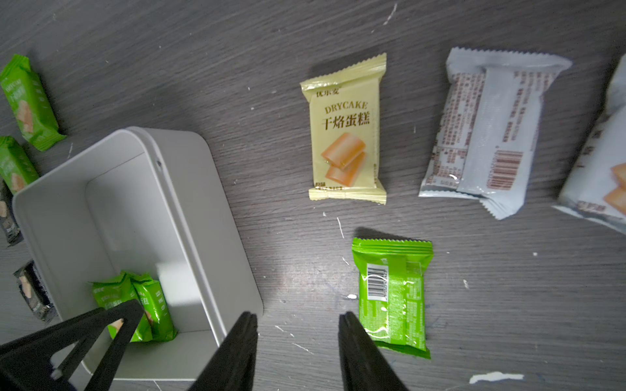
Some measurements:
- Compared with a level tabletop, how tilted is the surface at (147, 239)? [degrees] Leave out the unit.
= 5
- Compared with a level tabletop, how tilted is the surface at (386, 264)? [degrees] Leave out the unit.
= 42
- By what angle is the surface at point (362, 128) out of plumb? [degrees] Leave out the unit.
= 88
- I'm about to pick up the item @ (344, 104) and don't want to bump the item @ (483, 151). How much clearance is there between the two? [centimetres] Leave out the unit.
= 2
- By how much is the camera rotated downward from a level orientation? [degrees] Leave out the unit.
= 71
